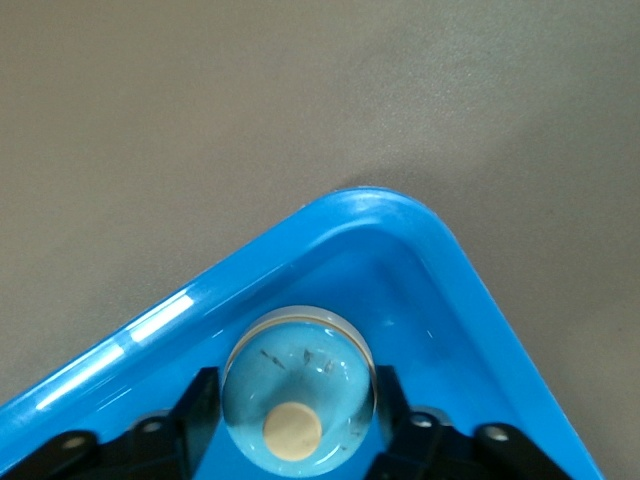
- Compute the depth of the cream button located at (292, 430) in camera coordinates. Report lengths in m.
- 0.126 m.
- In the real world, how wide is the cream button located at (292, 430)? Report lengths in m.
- Approximately 0.019 m.
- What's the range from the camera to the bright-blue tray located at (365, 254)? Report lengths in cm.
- The bright-blue tray located at (365, 254) sits about 16.1 cm away.
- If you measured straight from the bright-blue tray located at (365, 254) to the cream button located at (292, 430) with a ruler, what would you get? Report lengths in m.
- Somewhere around 0.072 m.
